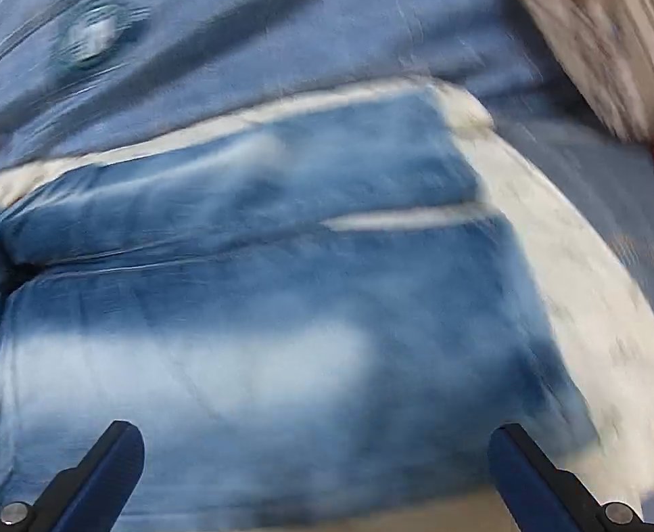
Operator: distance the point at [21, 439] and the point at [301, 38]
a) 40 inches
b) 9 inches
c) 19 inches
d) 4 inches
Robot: c)
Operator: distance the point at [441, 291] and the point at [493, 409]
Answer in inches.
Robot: 3 inches
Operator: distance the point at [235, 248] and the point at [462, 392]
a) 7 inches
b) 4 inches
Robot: a)
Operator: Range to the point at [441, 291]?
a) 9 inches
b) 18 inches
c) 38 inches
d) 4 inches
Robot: a)
